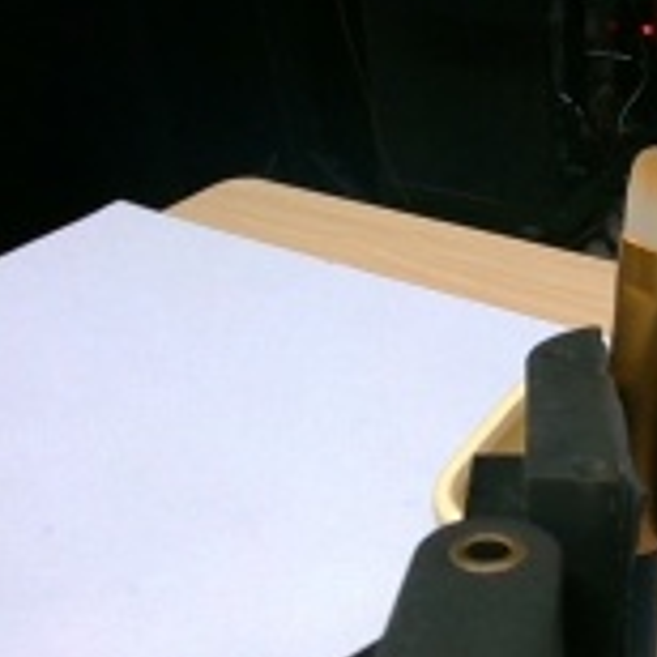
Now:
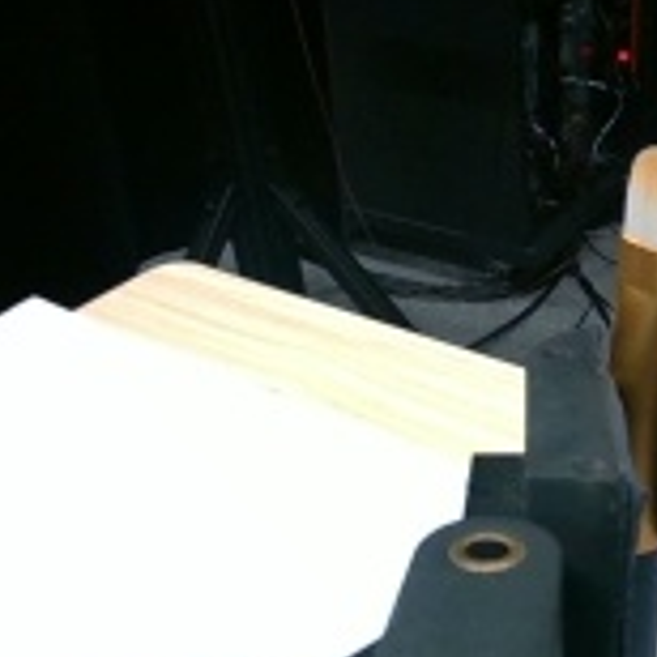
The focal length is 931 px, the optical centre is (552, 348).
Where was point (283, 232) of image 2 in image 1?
hidden
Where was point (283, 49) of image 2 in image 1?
[323, 24]
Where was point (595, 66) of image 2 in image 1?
[620, 39]
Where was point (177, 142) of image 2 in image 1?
[224, 117]
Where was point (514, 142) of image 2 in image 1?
[542, 110]
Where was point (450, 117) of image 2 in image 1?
[480, 86]
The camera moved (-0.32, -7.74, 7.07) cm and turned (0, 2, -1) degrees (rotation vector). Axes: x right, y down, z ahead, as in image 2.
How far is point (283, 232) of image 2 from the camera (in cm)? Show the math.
Match in image 1: hidden, so can't triangulate
Depth ≈ 158.6 cm
